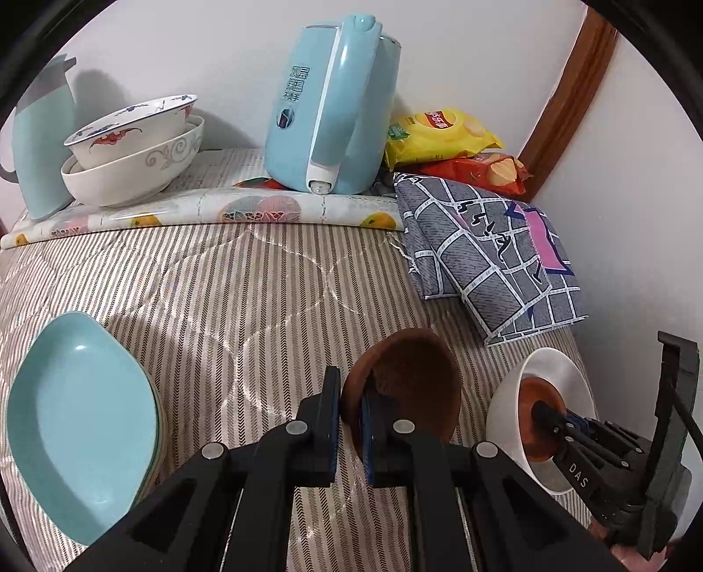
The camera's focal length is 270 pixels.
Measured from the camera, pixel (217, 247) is 0.228 m away.
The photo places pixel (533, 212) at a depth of 0.311 m.
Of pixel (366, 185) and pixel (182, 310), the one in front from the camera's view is pixel (182, 310).
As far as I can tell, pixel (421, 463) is 0.059 m from the camera.
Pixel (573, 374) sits 0.177 m from the camera.
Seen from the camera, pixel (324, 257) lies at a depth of 0.251 m.
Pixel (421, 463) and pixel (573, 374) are 0.223 m apart.
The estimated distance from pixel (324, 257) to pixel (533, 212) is 0.315 m.
